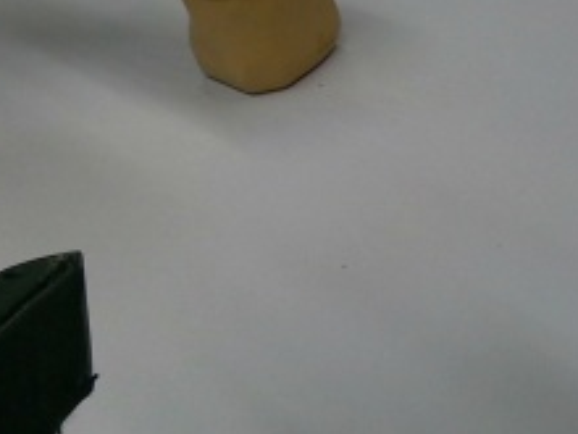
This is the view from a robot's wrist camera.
Question: Quick check: how far is the point at [45, 80] from the point at [574, 214], in cm?
Answer: 31.3

Question: Please tell me the depth of the point at [279, 366] as seen from the camera. Measure in cm.
Answer: 19.9

Question: Say the depth of the point at [453, 269]. Measure in cm.
Answer: 21.6

